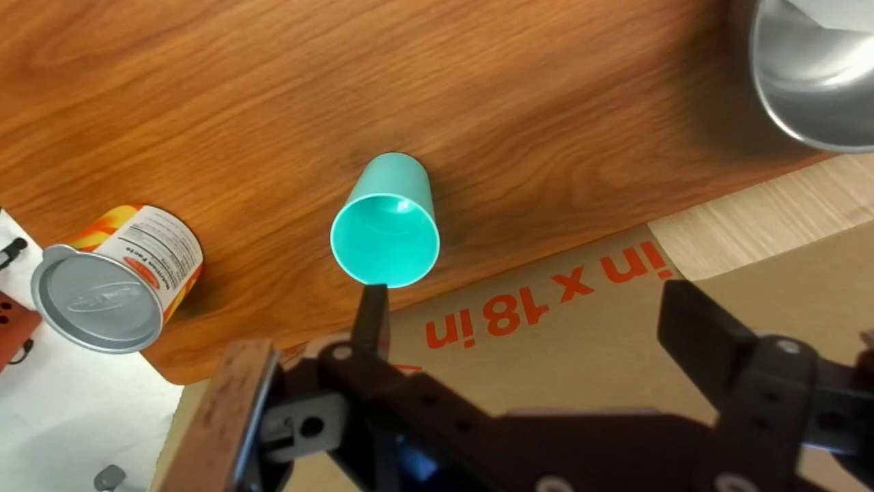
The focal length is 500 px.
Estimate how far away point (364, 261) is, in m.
0.256
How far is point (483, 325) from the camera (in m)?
0.299
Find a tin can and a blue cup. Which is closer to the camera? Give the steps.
Tin can: at (113, 281), depth ≈ 25.6 cm
Blue cup: at (384, 229), depth ≈ 28.3 cm
Compare the depths: 25.6 < 28.3
Closer: tin can
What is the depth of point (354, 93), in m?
0.256
